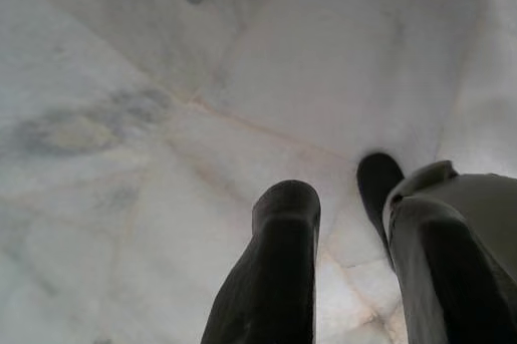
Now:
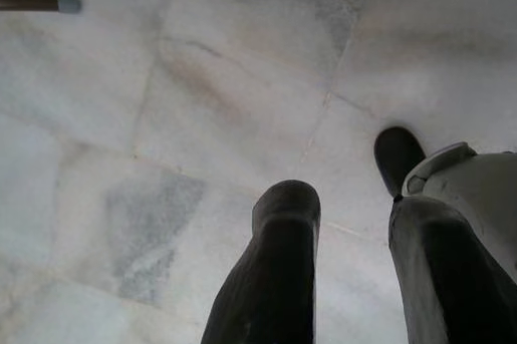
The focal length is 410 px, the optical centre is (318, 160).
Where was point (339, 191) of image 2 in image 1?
hidden
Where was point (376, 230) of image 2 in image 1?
hidden
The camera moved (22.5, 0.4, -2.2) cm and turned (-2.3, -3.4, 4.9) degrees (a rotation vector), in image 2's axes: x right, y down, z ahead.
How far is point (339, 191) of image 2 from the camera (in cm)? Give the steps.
In image 1: hidden, so can't triangulate
Estimated depth ≈ 63.9 cm
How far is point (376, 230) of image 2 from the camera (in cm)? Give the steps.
In image 1: hidden, so can't triangulate
Estimated depth ≈ 64.2 cm
